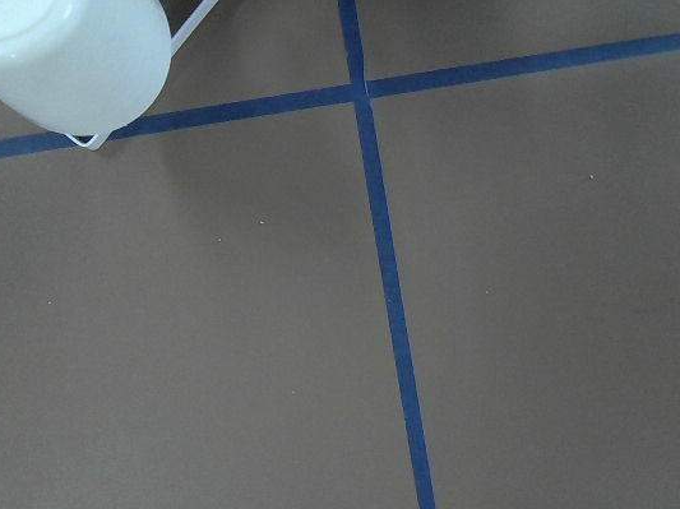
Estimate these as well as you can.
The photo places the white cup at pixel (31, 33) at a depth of 164 millimetres.
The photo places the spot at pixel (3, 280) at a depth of 322 millimetres.
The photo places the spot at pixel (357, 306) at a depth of 342 millimetres.
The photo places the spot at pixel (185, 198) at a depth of 330 millimetres.
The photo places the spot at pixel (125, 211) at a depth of 327 millimetres.
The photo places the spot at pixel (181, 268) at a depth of 331 millimetres.
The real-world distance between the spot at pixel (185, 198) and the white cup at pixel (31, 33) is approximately 169 millimetres.
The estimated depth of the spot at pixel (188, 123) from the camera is 329 millimetres.
